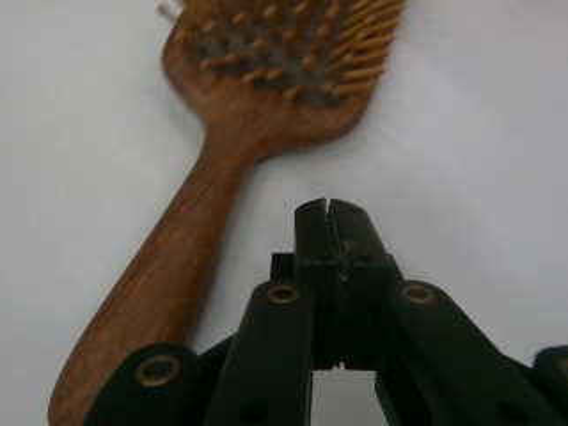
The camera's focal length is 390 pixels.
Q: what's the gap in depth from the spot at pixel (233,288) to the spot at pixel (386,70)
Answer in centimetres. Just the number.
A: 3.6
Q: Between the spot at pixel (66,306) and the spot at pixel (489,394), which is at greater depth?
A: spot at pixel (66,306)
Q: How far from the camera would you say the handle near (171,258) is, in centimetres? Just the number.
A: 11.7
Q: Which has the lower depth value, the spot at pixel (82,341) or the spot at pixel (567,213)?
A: spot at pixel (82,341)
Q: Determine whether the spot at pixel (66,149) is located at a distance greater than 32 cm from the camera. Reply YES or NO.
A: NO.
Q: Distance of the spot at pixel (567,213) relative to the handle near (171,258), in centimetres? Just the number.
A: 15.2
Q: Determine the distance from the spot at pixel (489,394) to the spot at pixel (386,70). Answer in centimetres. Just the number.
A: 15.0
